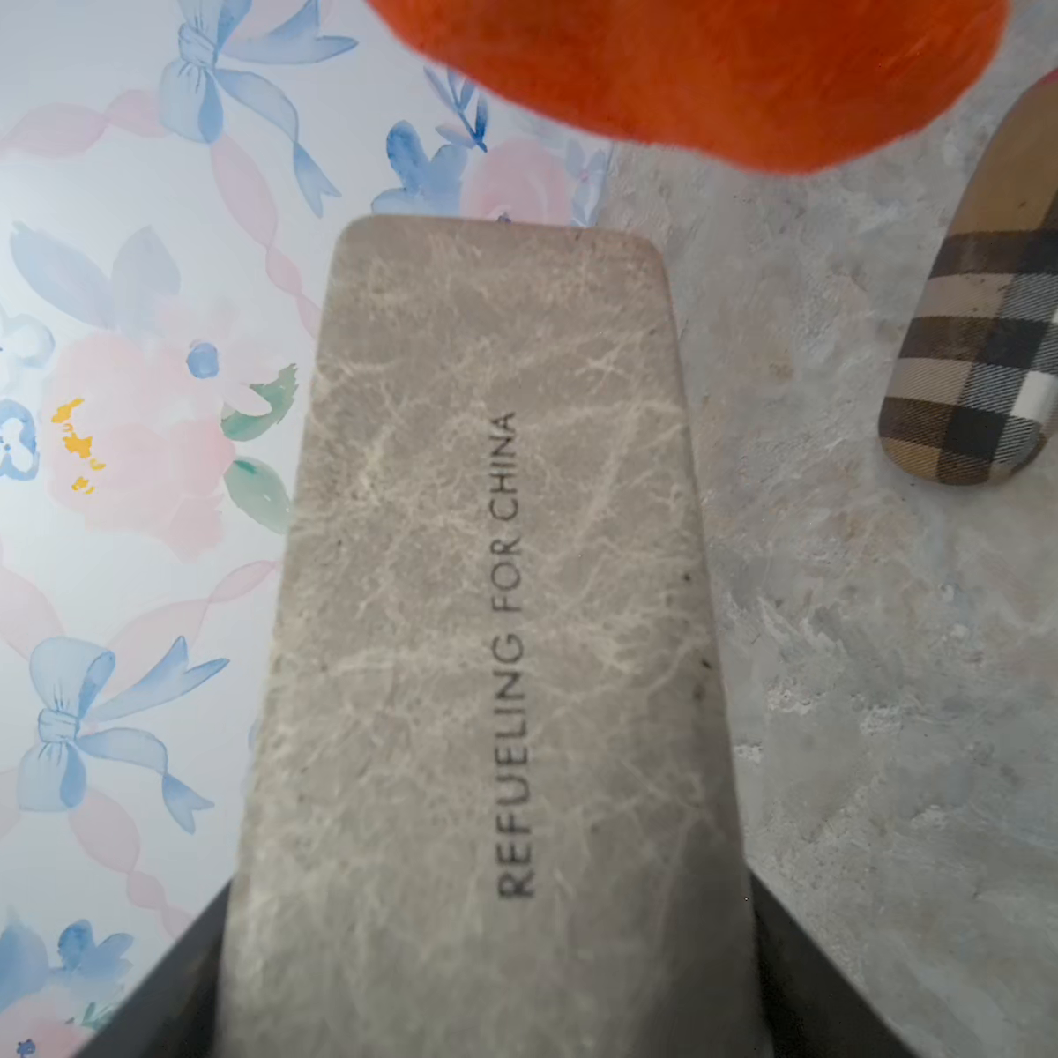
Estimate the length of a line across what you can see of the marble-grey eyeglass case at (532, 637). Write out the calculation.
Actual size ≈ 6.1 cm
Opposite edges: (274, 637), (715, 637)
Apparent size = 715 - 274 = 441 px
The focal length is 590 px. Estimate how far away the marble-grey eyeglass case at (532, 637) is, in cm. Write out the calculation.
Distance from the camera = focal length × actual size / apparent size = 590 × 6.1 / 441 = 8.2 cm
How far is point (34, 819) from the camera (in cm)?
50.4
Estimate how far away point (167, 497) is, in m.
0.529
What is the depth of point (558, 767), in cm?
7.3
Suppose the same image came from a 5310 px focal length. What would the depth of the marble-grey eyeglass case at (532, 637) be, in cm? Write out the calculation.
Distance from the camera = focal length × actual size / apparent size = 5310 × 6.1 / 441 = 73.4 cm
